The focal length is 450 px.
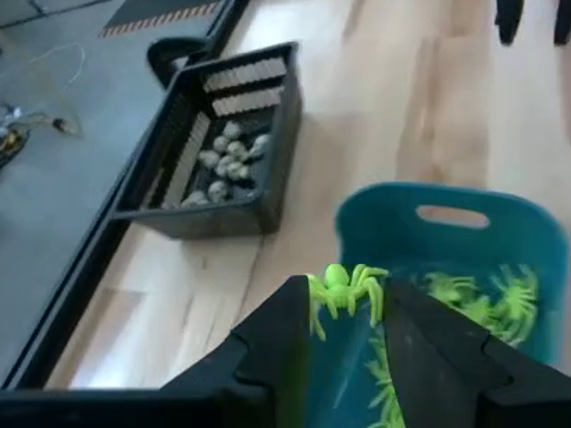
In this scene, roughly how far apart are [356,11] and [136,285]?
32.1 cm

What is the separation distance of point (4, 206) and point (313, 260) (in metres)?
2.330

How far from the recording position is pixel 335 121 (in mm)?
351

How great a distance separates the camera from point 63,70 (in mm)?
2919

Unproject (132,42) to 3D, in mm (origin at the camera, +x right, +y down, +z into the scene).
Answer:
(-920, -1036, 2761)

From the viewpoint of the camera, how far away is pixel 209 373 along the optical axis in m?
0.062

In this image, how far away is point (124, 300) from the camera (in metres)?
0.325

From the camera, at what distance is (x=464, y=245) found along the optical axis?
0.219 m

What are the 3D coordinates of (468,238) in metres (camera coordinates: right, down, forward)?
(0.090, 0.012, 0.215)

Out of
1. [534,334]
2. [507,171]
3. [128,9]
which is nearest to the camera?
[534,334]

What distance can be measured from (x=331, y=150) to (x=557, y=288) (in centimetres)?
19.9

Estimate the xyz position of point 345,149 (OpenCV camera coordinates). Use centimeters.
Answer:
(4.4, -4.7, 32.9)

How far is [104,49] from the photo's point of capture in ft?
9.383

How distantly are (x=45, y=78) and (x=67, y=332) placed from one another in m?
3.115

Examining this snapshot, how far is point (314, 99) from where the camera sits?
0.378 meters

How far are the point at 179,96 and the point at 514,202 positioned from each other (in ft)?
0.923

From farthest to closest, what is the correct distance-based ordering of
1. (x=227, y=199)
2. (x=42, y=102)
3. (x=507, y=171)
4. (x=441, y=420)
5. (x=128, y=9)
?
(x=128, y=9) > (x=42, y=102) > (x=227, y=199) > (x=507, y=171) > (x=441, y=420)

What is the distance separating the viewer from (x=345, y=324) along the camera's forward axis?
229 mm

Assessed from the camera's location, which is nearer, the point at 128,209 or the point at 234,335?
the point at 234,335

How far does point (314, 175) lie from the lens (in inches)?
12.84

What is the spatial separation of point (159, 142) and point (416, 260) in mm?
212

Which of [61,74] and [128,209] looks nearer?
[128,209]

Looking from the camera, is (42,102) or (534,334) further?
(42,102)
